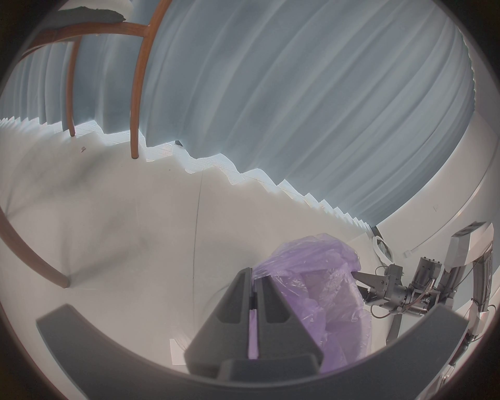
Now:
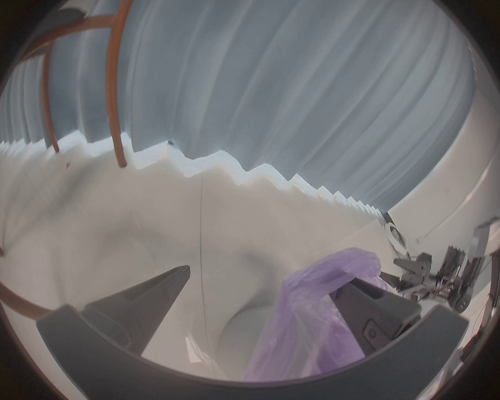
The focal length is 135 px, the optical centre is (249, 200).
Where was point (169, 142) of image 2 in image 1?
[177, 142]
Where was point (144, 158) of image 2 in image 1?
[154, 153]
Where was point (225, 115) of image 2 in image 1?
[227, 124]
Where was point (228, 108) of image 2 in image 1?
[229, 118]
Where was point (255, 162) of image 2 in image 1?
[248, 165]
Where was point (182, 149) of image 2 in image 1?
[188, 149]
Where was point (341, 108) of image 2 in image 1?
[328, 124]
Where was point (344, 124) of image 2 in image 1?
[331, 139]
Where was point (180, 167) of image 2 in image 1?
[184, 164]
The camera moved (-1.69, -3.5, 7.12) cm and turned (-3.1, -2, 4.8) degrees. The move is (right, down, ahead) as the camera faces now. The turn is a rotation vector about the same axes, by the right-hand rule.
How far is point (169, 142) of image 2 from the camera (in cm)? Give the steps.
In image 1: (177, 142)
Lens distortion: too large to triangulate
Depth by eye ≈ 44.1 cm
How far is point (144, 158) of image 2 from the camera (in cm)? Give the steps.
In image 1: (154, 153)
Lens distortion: too large to triangulate
Depth by eye ≈ 36.2 cm
